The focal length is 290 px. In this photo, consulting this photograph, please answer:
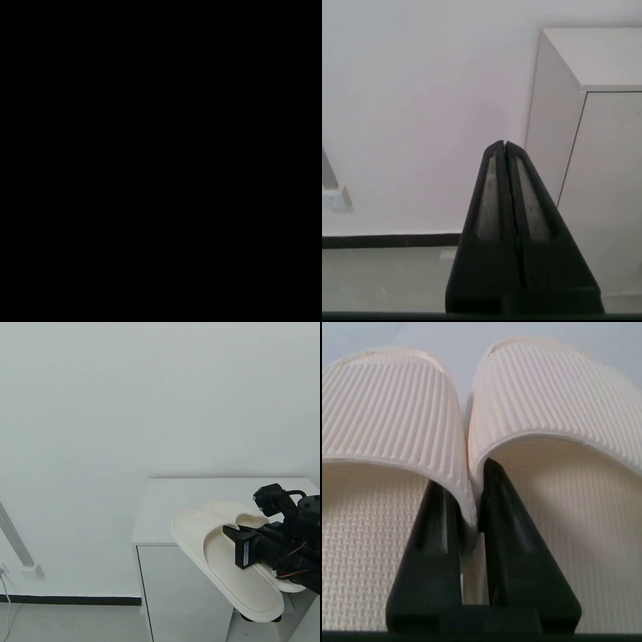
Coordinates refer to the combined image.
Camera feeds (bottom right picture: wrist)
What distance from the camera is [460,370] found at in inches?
22.61

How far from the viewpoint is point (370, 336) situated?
64.6cm

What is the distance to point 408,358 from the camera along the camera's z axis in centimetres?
16.0

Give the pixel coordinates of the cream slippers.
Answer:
(342,437)

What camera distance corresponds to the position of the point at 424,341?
0.577 metres

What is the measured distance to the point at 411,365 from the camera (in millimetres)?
154

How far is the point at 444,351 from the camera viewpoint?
56.2 centimetres
